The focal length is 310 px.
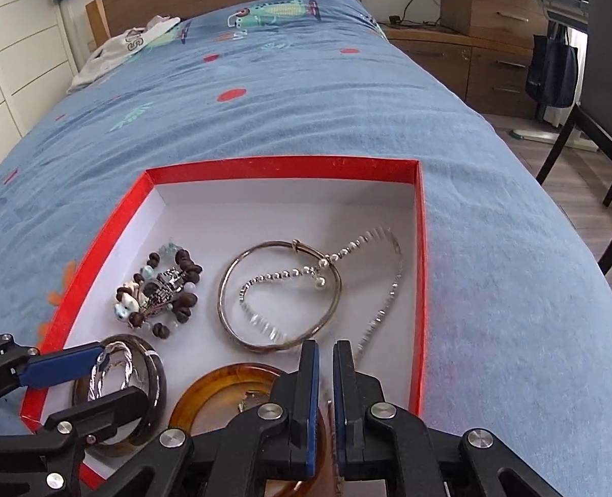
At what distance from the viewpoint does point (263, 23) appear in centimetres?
98.4

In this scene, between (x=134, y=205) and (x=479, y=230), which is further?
(x=134, y=205)

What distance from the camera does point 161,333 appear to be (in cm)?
15.8

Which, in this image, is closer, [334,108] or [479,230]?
[479,230]

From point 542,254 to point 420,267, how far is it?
0.11 m

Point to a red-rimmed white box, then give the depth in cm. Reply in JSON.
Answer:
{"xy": [420, 246], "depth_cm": 13.4}

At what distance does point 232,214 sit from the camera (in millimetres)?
218

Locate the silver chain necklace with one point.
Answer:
(388,298)

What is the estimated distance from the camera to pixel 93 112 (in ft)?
1.79

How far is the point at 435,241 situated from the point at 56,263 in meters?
0.31

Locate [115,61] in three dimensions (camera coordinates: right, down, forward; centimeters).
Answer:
(-87.6, -86.3, 104.4)

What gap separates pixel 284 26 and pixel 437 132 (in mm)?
973

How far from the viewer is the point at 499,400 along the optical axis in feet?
0.36

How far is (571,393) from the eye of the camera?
103mm

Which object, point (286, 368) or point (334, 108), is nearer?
point (286, 368)

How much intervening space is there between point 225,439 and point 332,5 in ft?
4.57

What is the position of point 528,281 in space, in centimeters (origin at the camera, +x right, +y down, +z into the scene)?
(13.1, 1.7, 15.1)

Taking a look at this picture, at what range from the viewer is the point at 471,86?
126.1 centimetres

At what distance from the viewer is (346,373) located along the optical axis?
0.307 feet
